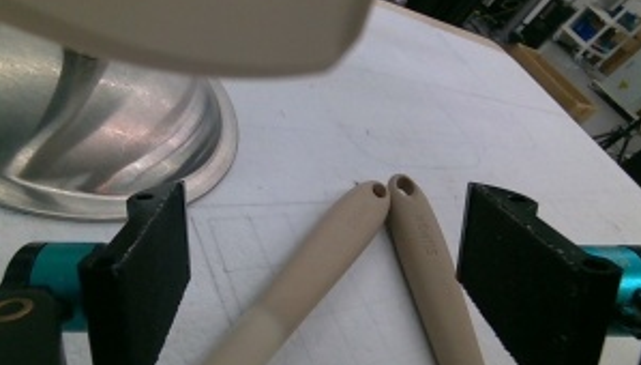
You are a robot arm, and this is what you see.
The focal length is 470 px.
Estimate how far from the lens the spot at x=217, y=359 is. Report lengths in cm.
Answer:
12.9 cm
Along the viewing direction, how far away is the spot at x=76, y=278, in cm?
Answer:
7.0 cm
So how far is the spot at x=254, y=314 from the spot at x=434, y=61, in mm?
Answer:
393 mm
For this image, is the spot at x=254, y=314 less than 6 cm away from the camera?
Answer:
no
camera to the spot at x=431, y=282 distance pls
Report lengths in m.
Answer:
0.207 m
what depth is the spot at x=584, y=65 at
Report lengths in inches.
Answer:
191.1 in
